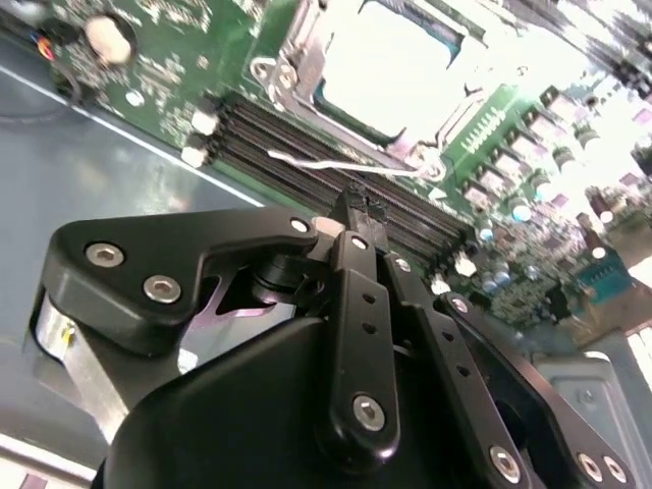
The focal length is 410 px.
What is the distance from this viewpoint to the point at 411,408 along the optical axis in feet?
0.253

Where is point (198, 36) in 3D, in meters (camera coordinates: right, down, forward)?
(-0.055, -0.091, 0.176)

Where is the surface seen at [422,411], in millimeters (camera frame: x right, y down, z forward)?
(19, 32, 77)

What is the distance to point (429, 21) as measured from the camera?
152 millimetres

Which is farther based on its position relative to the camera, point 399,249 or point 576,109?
point 399,249

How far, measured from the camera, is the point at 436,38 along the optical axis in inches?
6.07

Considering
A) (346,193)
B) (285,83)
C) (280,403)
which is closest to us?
(280,403)

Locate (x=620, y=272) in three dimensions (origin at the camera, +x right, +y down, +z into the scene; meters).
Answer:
(0.150, 0.015, 0.202)

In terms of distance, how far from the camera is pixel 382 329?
0.084 meters

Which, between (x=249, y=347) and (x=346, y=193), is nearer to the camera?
(x=249, y=347)

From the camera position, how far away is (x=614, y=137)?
170 mm

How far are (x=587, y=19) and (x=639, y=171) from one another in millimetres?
74

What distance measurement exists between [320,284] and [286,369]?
0.042 metres

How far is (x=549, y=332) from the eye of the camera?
0.231 metres

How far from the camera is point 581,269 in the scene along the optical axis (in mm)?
216

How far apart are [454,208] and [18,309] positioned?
0.189m

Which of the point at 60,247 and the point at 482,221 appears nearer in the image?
the point at 60,247

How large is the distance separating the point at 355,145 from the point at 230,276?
11.5 cm

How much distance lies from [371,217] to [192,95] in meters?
0.113

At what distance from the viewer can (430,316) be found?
9.7 cm

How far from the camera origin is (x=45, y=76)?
0.205 m

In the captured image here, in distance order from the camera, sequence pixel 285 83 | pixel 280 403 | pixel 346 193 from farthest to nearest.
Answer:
pixel 285 83
pixel 346 193
pixel 280 403

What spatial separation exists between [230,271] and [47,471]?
0.078 metres
